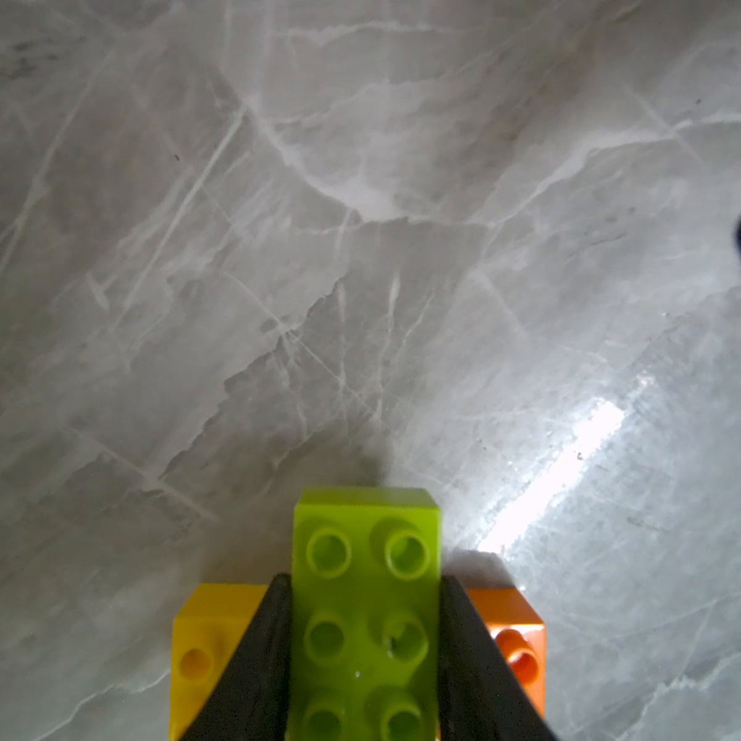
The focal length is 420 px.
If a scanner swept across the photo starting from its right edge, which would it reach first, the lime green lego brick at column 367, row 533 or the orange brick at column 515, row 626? The orange brick.
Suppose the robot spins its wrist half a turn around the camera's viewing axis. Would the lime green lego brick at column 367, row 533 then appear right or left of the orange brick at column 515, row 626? Right.
